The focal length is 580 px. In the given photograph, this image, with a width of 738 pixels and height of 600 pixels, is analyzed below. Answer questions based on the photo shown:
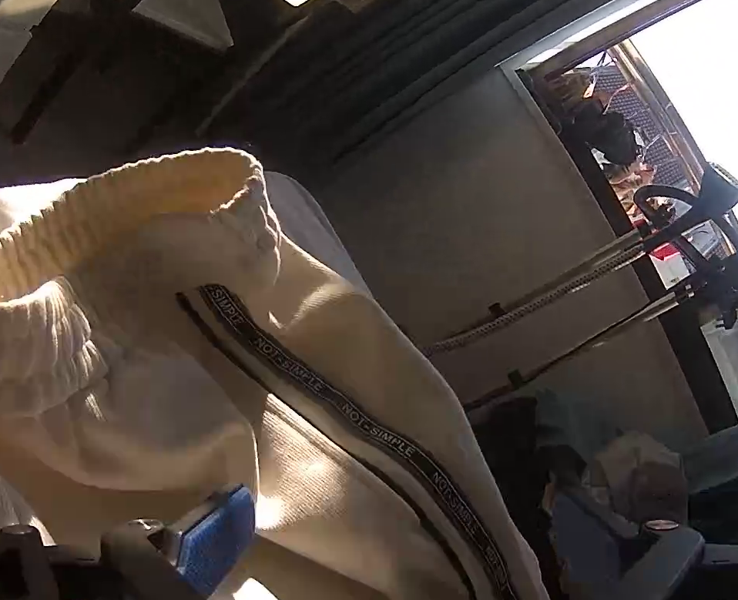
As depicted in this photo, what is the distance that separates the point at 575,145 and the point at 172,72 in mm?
1237

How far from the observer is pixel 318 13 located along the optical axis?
4.829 feet

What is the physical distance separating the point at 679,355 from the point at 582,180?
1.855 feet

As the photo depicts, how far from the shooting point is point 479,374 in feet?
5.278

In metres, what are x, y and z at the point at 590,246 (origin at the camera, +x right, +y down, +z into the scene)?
(0.592, -0.154, 1.475)

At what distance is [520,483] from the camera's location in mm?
1170

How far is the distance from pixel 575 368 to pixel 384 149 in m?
0.824

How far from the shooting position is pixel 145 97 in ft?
4.913

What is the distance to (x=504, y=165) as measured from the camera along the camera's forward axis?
60.28 inches

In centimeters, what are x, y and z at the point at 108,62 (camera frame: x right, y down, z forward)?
(-72.8, -67.7, 140.3)

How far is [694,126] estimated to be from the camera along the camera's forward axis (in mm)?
1480

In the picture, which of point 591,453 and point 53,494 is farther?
point 591,453

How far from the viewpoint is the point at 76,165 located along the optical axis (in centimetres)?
116.9

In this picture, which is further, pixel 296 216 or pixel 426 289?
pixel 426 289

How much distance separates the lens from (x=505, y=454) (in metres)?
1.214

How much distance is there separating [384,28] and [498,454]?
1.156 m

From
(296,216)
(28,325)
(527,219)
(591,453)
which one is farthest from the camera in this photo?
(527,219)
